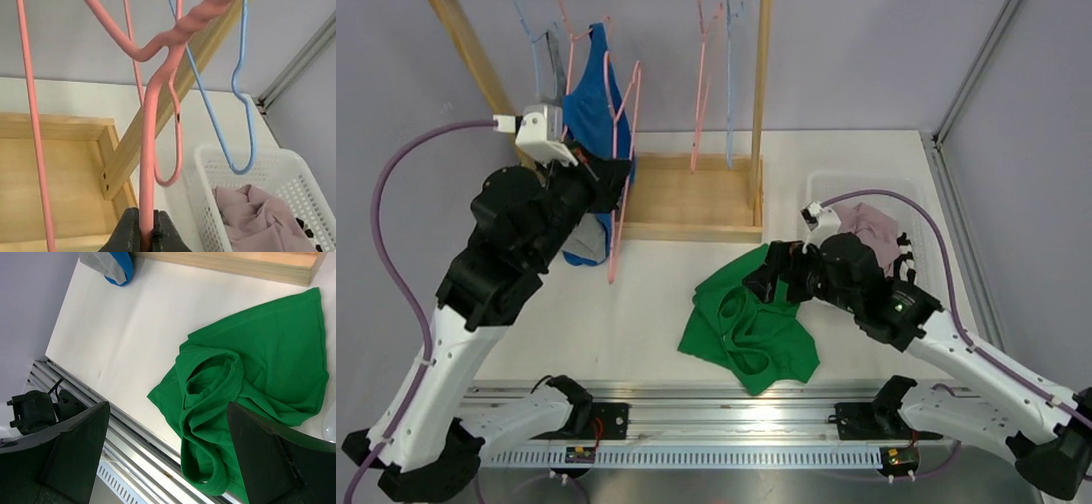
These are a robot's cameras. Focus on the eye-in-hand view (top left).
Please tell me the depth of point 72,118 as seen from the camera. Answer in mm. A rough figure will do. 682
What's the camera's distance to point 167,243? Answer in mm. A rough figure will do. 106
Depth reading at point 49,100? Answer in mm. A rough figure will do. 755
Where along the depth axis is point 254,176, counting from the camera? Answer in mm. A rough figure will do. 804
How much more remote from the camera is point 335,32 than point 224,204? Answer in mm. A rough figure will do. 237
